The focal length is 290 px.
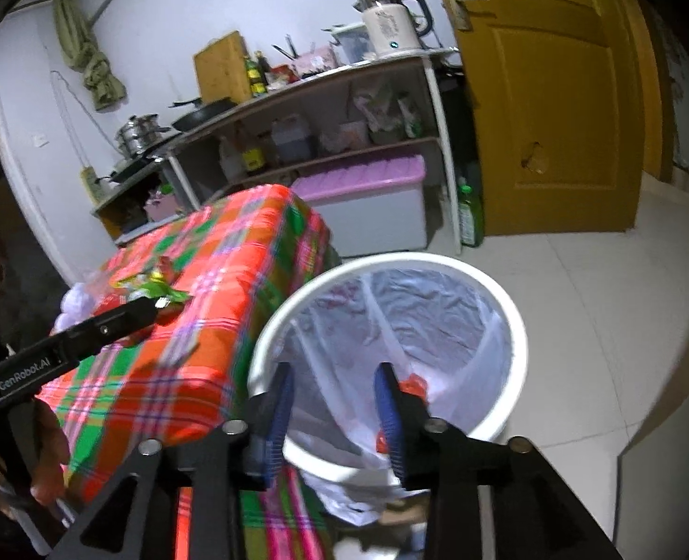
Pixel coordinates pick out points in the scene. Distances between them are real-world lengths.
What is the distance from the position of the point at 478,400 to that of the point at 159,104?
190.9 cm

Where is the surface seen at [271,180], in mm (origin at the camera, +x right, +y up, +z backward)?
(-355, 492, -1331)

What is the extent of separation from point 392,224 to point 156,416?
987 mm

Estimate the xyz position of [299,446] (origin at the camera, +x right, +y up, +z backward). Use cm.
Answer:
(-3.3, -12.3, -18.7)

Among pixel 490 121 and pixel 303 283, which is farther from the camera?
pixel 490 121

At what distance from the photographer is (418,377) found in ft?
1.301

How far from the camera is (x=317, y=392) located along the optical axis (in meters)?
0.314

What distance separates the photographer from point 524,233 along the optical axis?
1.000 metres

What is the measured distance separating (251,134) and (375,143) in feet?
1.901

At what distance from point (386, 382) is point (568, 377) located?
0.758 metres

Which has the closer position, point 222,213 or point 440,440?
point 440,440

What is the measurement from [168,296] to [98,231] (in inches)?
60.15

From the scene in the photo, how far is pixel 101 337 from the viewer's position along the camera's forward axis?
0.387 ft

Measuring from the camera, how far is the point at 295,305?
309mm

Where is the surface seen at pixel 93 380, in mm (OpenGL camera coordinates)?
(-297, -113, -229)

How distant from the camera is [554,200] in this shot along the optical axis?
88.2 centimetres

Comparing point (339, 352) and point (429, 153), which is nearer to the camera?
point (339, 352)

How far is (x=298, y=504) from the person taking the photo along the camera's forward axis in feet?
0.643

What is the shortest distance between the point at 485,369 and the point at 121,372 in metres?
0.369

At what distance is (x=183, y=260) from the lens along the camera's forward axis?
15.41 inches

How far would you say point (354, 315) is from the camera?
0.355 m

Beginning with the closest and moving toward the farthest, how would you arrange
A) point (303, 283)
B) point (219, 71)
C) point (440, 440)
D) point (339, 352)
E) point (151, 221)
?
point (440, 440) < point (339, 352) < point (303, 283) < point (219, 71) < point (151, 221)

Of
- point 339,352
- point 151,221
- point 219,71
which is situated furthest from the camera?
point 151,221
